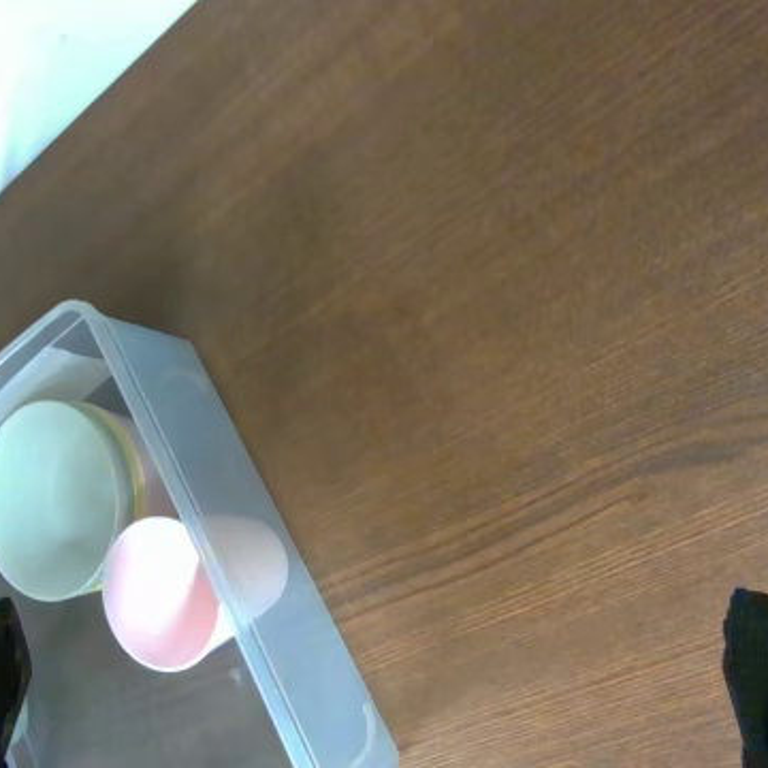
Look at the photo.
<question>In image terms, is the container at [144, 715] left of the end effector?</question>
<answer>yes</answer>
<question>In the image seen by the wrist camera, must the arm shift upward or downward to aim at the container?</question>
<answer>down</answer>
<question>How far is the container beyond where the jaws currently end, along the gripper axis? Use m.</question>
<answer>0.258</answer>
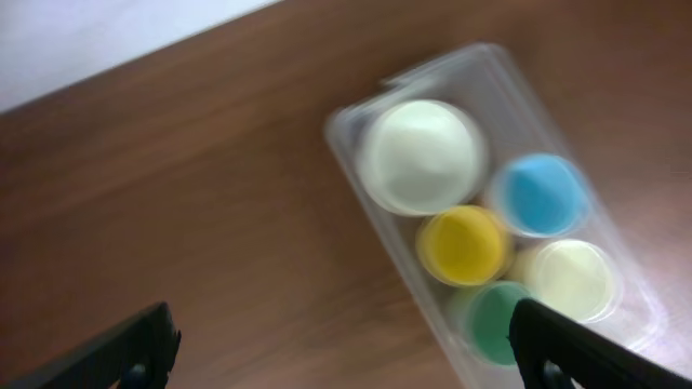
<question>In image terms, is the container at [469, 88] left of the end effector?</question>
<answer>no</answer>
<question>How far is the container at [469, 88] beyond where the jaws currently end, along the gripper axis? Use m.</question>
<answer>0.387</answer>
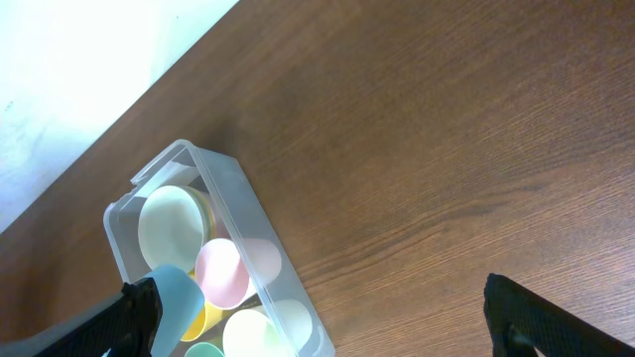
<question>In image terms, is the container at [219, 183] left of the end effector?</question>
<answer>yes</answer>
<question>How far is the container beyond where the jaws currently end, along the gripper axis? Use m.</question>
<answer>0.273</answer>
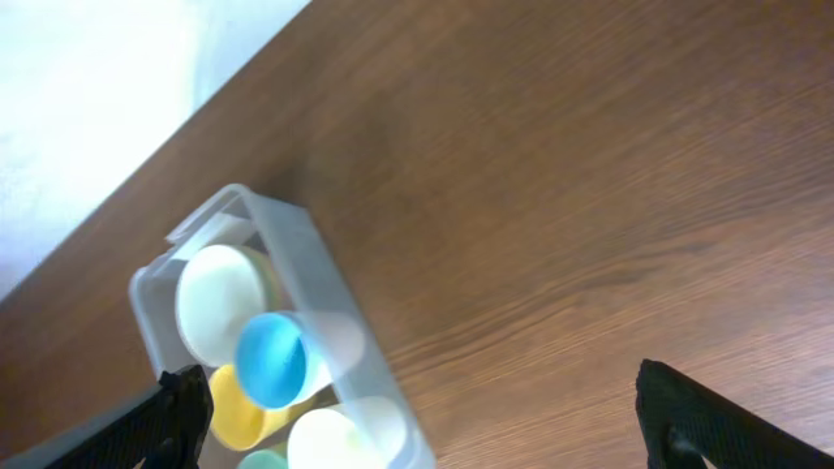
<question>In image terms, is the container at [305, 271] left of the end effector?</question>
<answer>yes</answer>
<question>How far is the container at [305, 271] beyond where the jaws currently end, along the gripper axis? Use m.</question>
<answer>0.260</answer>
